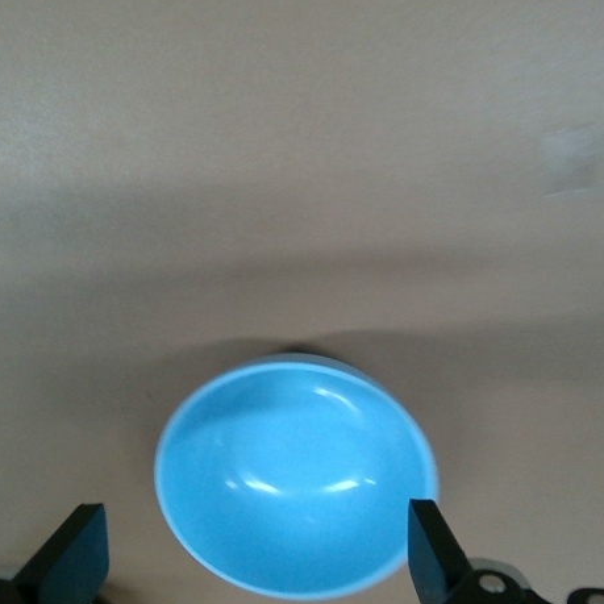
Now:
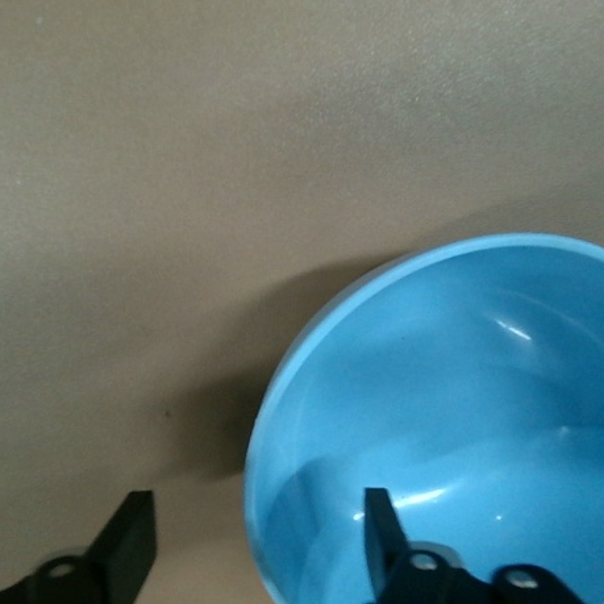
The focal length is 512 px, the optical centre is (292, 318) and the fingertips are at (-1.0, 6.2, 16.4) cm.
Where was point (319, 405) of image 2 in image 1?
[229, 417]
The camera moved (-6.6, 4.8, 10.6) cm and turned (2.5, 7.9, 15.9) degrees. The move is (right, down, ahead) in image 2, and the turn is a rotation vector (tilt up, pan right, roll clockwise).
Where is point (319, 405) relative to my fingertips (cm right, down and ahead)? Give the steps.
Same point in image 1: (229, 417)
Lens distortion: small
Corrected for the turn = (229, 417) rotated by (-2.5, -7.9, -15.9) degrees = (190, 467)
Parallax in x = 190 − 319 = -129 px
Pixels from centre = 190 − 292 = -102 px
Depth = (focal length × move right − pixels from centre × move ahead) ÷ parallax = (512 × (-6.6) − (-102) × 10.6) ÷ (-129) = (-3379.2 − (-1081.2)) ÷ (-129) = -2298 ÷ (-129) = 17.8 cm
Right of the camera = (x − centre x) × depth ÷ focal length = (319 − 292) × 17.8 ÷ 512 = 0.9 cm
Down from the camera = (y − centre y) × depth ÷ focal length = (405 − 318) × 17.8 ÷ 512 = 3.0 cm
Offset = (right, down, depth) − fingertips = (0.9, 3.0, 17.8) − (-1.0, 6.2, 16.4) = (1.9, -3.2, 1.4) cm
Is that point where the fingertips would close? no
